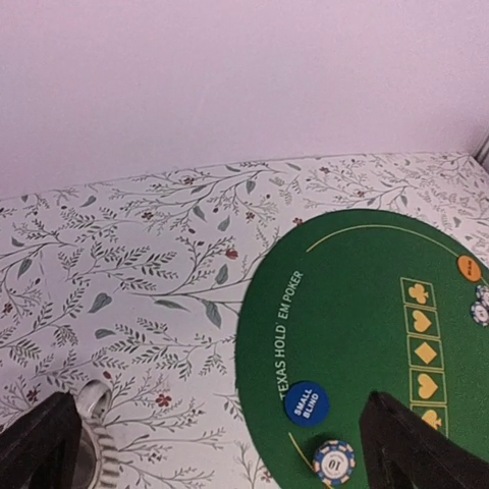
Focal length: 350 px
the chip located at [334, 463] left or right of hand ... right
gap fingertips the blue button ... 0.271 metres
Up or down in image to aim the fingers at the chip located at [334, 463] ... down
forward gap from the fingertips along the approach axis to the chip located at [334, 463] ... 0.090 metres
